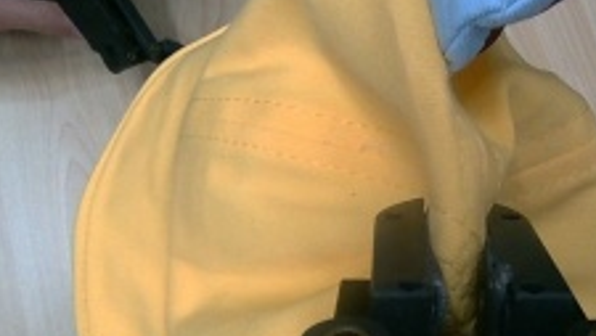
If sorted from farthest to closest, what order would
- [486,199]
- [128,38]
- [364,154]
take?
[128,38], [364,154], [486,199]

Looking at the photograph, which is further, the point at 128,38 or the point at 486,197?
the point at 128,38

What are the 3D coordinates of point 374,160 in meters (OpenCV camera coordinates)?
(0.018, -0.002, 0.133)

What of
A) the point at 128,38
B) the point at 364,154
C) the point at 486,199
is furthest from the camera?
the point at 128,38

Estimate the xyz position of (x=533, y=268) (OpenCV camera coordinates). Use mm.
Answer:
(34, 14, 78)

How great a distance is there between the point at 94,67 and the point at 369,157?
365 millimetres

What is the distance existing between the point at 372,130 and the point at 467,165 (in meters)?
0.04

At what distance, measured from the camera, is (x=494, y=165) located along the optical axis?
99mm

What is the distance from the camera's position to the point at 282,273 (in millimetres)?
141

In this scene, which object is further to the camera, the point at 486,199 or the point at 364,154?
the point at 364,154

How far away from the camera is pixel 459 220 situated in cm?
9.0

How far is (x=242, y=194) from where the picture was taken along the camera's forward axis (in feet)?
0.49

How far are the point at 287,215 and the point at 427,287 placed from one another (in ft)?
0.22

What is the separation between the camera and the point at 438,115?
3.68 inches

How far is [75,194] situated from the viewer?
42.2cm

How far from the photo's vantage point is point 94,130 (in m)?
0.44

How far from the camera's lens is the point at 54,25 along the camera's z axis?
1.372ft

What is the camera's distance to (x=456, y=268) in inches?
3.48

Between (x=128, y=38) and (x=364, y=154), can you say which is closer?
(x=364, y=154)

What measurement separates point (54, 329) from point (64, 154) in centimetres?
12.0

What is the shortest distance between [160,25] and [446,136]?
0.41m

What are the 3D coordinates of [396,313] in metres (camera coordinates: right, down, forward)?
(0.013, 0.020, 0.075)

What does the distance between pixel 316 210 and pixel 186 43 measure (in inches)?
14.04
